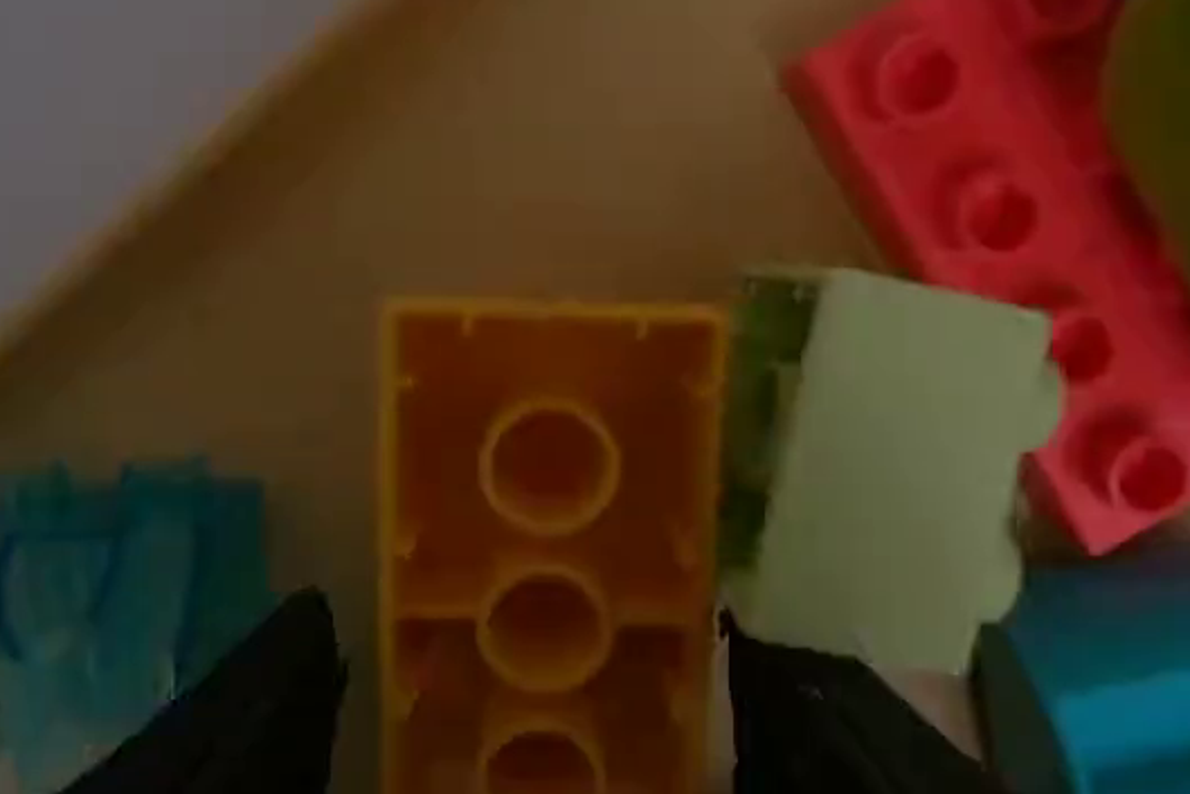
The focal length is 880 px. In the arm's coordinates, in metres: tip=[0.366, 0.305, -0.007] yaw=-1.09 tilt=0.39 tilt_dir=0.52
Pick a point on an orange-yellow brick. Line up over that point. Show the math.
Orange-yellow brick: at (552, 540)
Going straight down, the gripper lands at: (536, 631)
Error right in the image ≈ 0.002 m
Error up in the image ≈ 0.014 m
Image right, in the arm's axes = (cos(yaw), sin(yaw)) = (cos(-1.09), sin(-1.09)) = (0.462, -0.887)
Image up, in the arm's axes = (-sin(yaw), cos(yaw)) = (0.887, 0.462)
Move = error right × image right + error up × image up = 0.002 × (0.462, -0.887) + 0.014 × (0.887, 0.462) = (0.013, 0.005) m
New position = tip + move = (0.366, 0.305) + (0.013, 0.005) = (0.379, 0.310) m
Distance to move = √(0.013² + 0.005²) = 0.014 m
Lined up before moving (within 0.02 m)? 0.014 < 0.02, so yes
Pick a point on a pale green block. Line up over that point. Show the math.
Pale green block: at (896, 464)
Going straight down, the gripper lands at: (536, 631)
Error right in the image ≈ 0.031 m
Error up in the image ≈ 0.022 m
Image right, in the arm's axes = (cos(yaw), sin(yaw)) = (cos(-1.09), sin(-1.09)) = (0.462, -0.887)
Image up, in the arm's axes = (-sin(yaw), cos(yaw)) = (0.887, 0.462)
Move = error right × image right + error up × image up = 0.031 × (0.462, -0.887) + 0.022 × (0.887, 0.462) = (0.034, -0.017) m
New position = tip + move = (0.366, 0.305) + (0.034, -0.017) = (0.400, 0.288) m
Distance to move = √(0.034² + (-0.017)²) = 0.038 m
Lined up before moving (within 0.02 m)? 0.038 ≥ 0.02, so no
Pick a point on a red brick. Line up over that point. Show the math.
Red brick: at (997, 203)
Going straight down, the gripper lands at: (536, 631)
Error right in the image ≈ 0.049 m
Error up in the image ≈ 0.046 m
Image right, in the arm's axes = (cos(yaw), sin(yaw)) = (cos(-1.09), sin(-1.09)) = (0.462, -0.887)
Image up, in the arm's axes = (-sin(yaw), cos(yaw)) = (0.887, 0.462)
Move = error right × image right + error up × image up = 0.049 × (0.462, -0.887) + 0.046 × (0.887, 0.462) = (0.063, -0.022) m
New position = tip + move = (0.366, 0.305) + (0.063, -0.022) = (0.429, 0.283) m
Distance to move = √(0.063² + (-0.022)²) = 0.067 m
Lined up before moving (within 0.02 m)? 0.067 ≥ 0.02, so no
